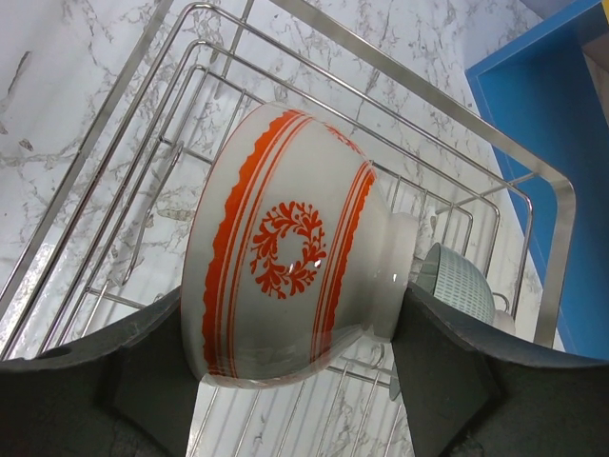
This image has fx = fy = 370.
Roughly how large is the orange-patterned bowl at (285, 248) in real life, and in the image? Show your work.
Actual size ≈ 8.7 cm
Edge pixels: (265, 388), (331, 127)
Size in pixels = sqrt((331 - 265)^2 + (388 - 127)^2) = 269 px
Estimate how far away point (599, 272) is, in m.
0.44
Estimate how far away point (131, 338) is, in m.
0.08
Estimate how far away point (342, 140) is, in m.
0.13
